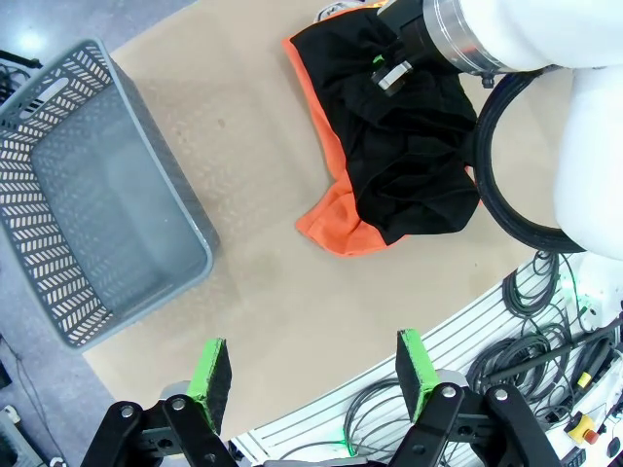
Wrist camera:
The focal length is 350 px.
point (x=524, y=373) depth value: 26.6 in
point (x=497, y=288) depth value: 26.4 in
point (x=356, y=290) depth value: 19.0 in
